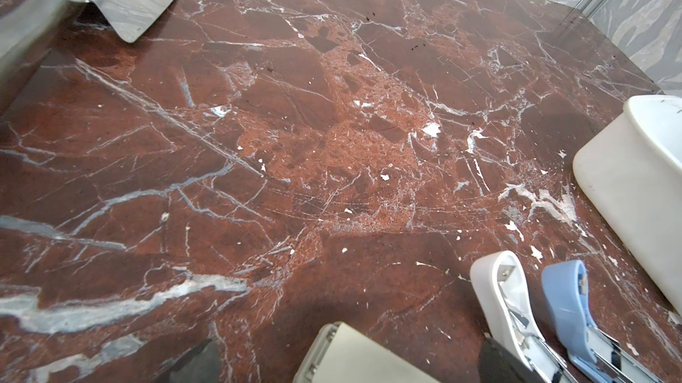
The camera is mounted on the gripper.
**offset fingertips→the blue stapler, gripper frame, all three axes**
Right: 162mm / down: 65mm / forward: 30mm.

